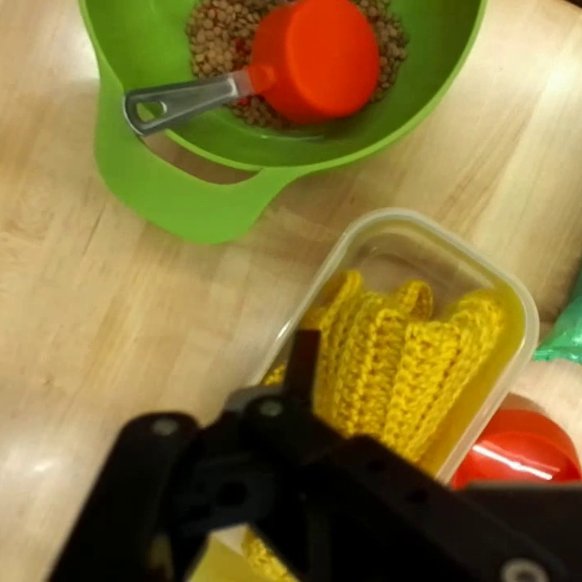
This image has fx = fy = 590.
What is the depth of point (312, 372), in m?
0.13
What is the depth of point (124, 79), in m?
0.28
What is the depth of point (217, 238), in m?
0.28
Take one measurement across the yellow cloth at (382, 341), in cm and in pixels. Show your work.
Real size ≈ 8.1 cm
Endpoints: (325, 303), (460, 392)
Size in the image = √((460 - 325)² + (392 - 303)²) = 162 px
